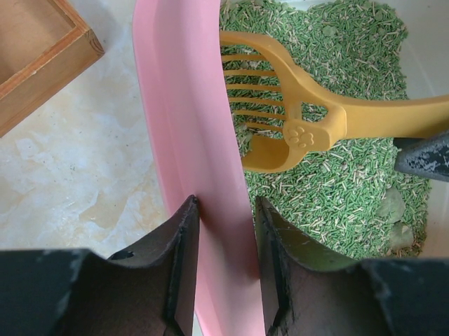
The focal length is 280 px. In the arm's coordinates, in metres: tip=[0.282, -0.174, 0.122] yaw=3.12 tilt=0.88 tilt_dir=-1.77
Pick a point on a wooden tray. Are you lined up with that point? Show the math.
Wooden tray: at (38, 68)
Where the gripper would land, going straight down: (229, 203)
Gap right in the image ≈ -0.117 m
Gap up in the image ≈ 0.084 m
Image right, in the arm's axes = (cos(yaw), sin(yaw)) = (cos(3.12), sin(3.12)) = (-1.000, 0.022)
Image up, in the arm's axes = (-sin(yaw), cos(yaw)) = (-0.022, -1.000)
Move = gap right × image right + gap up × image up = -0.117 × (-1.000, 0.022) + 0.084 × (-0.022, -1.000) = (0.115, -0.087) m
New position = tip + move = (0.282, -0.174) + (0.115, -0.087) = (0.397, -0.261) m
Distance to move = √(0.115² + (-0.087)²) = 0.144 m
Lined up (within 0.02 m)? 0.144 ≥ 0.02, so no
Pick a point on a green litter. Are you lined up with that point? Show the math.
Green litter: at (345, 42)
Where the gripper would land, going straight down: (229, 203)
Gap right in the image ≈ 0.137 m
Gap up in the image ≈ 0.143 m
Image right, in the arm's axes = (cos(yaw), sin(yaw)) = (cos(3.12), sin(3.12)) = (-1.000, 0.022)
Image up, in the arm's axes = (-sin(yaw), cos(yaw)) = (-0.022, -1.000)
Move = gap right × image right + gap up × image up = 0.137 × (-1.000, 0.022) + 0.143 × (-0.022, -1.000) = (-0.140, -0.140) m
New position = tip + move = (0.282, -0.174) + (-0.140, -0.140) = (0.142, -0.314) m
Distance to move = √((-0.140)² + (-0.140)²) = 0.198 m
Lined up (within 0.02 m)? 0.198 ≥ 0.02, so no
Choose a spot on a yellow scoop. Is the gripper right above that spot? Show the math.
Yellow scoop: at (351, 118)
Where the gripper would land, going straight down: (229, 203)
Gap right in the image ≈ 0.062 m
Gap up in the image ≈ 0.045 m
Image right, in the arm's axes = (cos(yaw), sin(yaw)) = (cos(3.12), sin(3.12)) = (-1.000, 0.022)
Image up, in the arm's axes = (-sin(yaw), cos(yaw)) = (-0.022, -1.000)
Move = gap right × image right + gap up × image up = 0.062 × (-1.000, 0.022) + 0.045 × (-0.022, -1.000) = (-0.063, -0.044) m
New position = tip + move = (0.282, -0.174) + (-0.063, -0.044) = (0.219, -0.218) m
Distance to move = √((-0.063)² + (-0.044)²) = 0.077 m
Lined up (within 0.02 m)? 0.077 ≥ 0.02, so no
